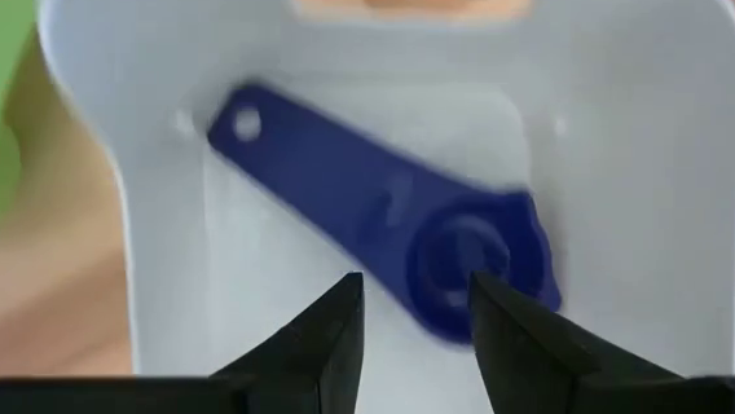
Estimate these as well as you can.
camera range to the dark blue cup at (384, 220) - 13.8 centimeters
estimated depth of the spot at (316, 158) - 14.1 centimeters
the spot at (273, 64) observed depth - 15.0 centimeters
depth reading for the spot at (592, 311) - 17.2 centimeters
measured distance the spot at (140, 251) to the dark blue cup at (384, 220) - 8.2 centimeters
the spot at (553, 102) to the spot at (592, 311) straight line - 8.8 centimeters
